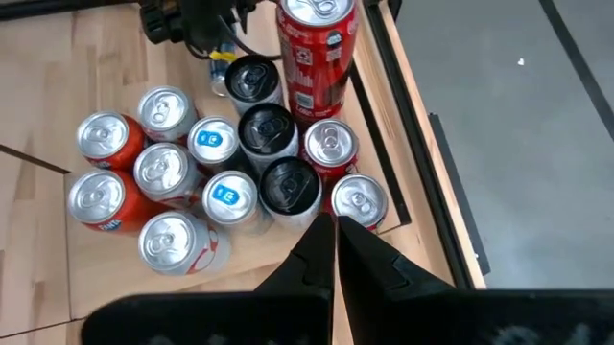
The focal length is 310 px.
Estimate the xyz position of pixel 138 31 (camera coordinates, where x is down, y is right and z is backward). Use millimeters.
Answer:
(-258, -318, -560)

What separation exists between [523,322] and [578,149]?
1.86m

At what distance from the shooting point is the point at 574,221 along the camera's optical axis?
134.1 centimetres

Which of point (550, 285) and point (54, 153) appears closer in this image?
point (54, 153)

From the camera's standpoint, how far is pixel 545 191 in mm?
1378

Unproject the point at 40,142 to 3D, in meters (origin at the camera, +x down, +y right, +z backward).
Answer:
(-0.049, -0.440, -0.496)

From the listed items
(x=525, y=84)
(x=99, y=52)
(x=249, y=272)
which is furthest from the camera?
(x=525, y=84)

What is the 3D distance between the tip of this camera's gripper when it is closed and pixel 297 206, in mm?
164

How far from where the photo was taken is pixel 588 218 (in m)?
1.35

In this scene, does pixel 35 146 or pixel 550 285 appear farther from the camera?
pixel 550 285

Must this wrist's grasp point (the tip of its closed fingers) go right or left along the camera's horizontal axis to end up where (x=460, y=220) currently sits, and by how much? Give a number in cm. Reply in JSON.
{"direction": "right", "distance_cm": 20.9}

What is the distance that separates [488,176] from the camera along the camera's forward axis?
1393 mm

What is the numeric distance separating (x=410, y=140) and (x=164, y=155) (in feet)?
1.19

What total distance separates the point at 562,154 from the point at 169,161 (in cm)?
172.0

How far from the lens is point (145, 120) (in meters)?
0.33

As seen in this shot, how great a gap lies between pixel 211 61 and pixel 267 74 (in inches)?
9.11

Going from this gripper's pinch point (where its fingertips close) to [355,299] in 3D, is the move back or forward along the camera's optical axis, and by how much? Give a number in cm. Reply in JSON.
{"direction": "back", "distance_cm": 3.0}

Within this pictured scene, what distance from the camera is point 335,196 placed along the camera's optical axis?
1.004 ft

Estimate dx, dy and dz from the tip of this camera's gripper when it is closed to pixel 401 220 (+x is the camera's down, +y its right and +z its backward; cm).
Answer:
(5.4, 12.2, -35.6)

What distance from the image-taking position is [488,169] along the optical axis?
1403 mm

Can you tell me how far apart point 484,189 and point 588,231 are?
0.47m

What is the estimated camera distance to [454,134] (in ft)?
4.75

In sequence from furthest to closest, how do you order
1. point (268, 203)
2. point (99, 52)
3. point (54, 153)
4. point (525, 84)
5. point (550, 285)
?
point (525, 84), point (550, 285), point (99, 52), point (54, 153), point (268, 203)

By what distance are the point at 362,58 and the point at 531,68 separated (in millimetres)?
1470

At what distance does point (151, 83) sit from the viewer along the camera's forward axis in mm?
529

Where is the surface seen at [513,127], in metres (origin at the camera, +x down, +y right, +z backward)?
(-0.212, 0.953, -1.463)
